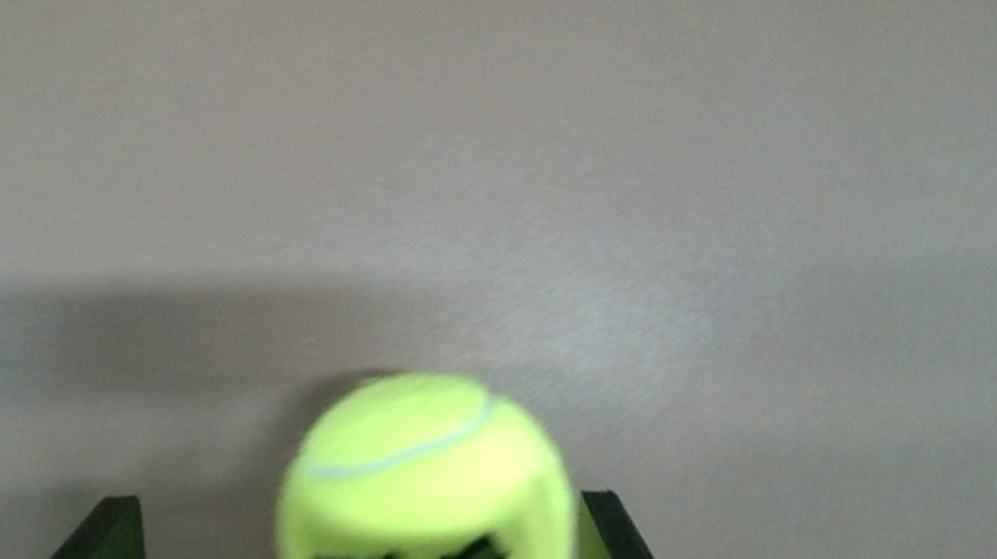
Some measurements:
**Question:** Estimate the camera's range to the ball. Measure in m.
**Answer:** 0.151 metres

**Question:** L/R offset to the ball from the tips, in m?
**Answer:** right by 0.014 metres

